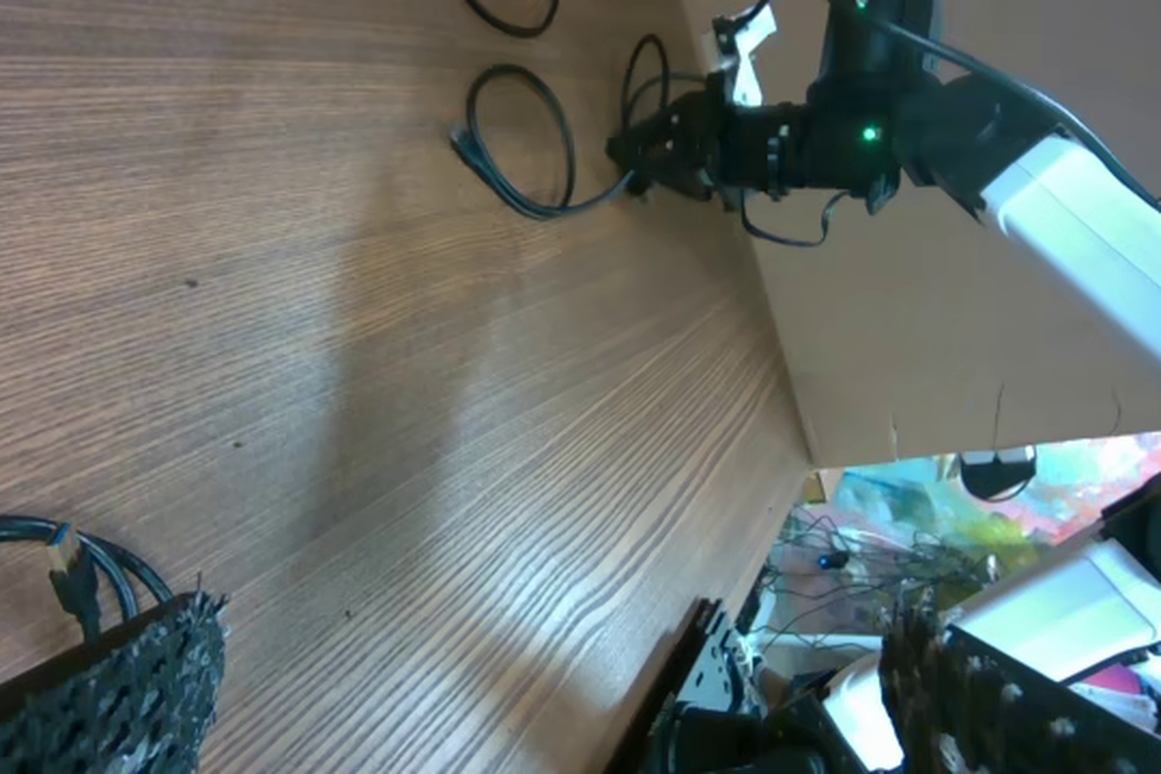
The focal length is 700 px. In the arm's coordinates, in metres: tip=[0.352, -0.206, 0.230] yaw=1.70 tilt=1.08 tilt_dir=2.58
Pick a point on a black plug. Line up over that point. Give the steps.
Black plug: pixel (72, 562)
Where the gripper would land: (25, 607)
Offset right in the picture ≈ 0.003 m
Offset up in the picture ≈ 0.015 m
Picture right, in the arm's axes = (cos(yaw), sin(yaw)) = (cos(1.70), sin(1.70)) = (-0.129, 0.992)
Picture up, in the arm's axes = (-sin(yaw), cos(yaw)) = (-0.992, -0.129)
Move = offset right × picture right + offset up × picture up = 0.003 × (-0.129, 0.992) + 0.015 × (-0.992, -0.129) = (-0.015, 0.001) m
New position = tip + move = (0.352, -0.206) + (-0.015, 0.001) = (0.337, -0.205) m
Distance to move = √((-0.015)² + 0.001²) = 0.015 m
Lined up already (within 0.02 m)? 0.015 < 0.02, so yes
